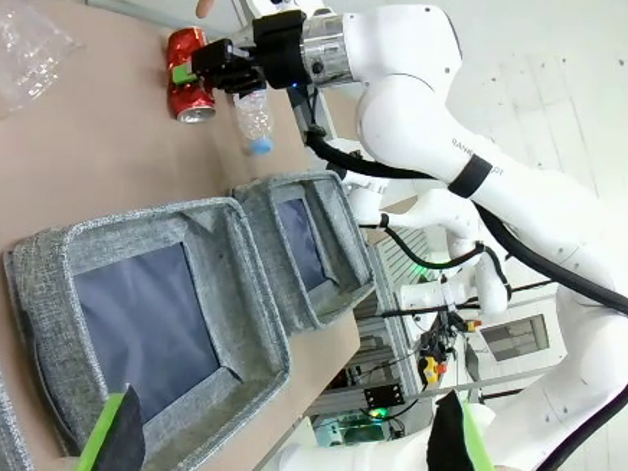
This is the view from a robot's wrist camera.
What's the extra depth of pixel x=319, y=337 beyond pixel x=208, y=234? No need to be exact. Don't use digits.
Two hundred sixty-five millimetres
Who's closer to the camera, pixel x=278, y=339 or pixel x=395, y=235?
Pixel x=278, y=339
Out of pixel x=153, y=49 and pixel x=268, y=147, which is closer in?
Pixel x=153, y=49
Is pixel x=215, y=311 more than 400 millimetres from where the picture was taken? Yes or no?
Yes
